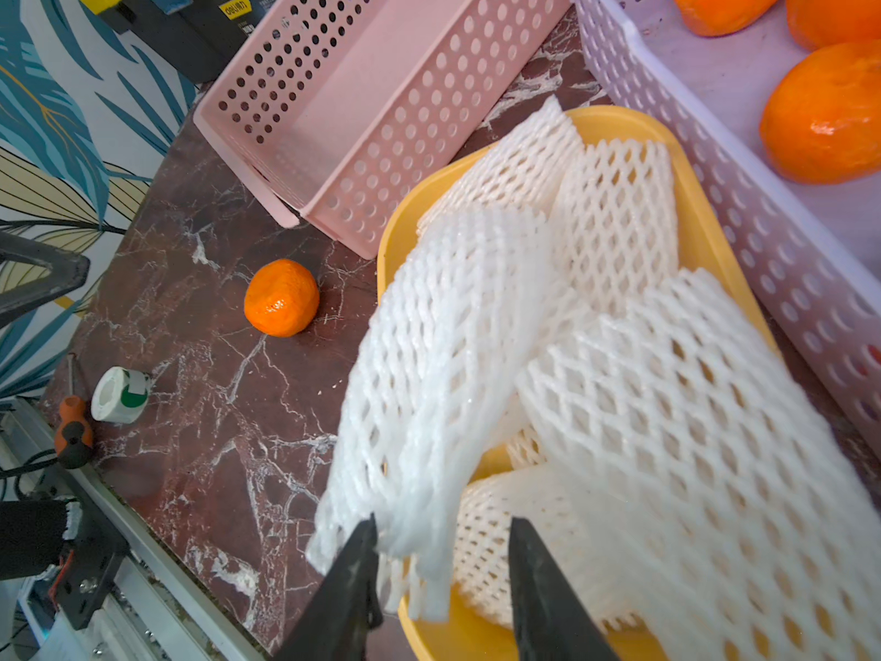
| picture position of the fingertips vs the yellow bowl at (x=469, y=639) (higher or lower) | Higher |
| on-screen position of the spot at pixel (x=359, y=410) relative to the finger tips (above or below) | Above |
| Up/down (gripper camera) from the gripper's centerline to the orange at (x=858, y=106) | Up |
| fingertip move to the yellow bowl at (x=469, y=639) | 1.2 cm to the right, 9.7 cm down, 2.5 cm forward |
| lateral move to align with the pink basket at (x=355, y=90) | 9.6 cm to the left |
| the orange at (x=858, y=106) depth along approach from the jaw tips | 12.4 cm |
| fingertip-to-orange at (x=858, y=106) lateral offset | 18.2 cm to the right |
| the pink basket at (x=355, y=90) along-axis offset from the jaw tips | 40.9 cm |
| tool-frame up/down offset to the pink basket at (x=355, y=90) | 12.1 cm up |
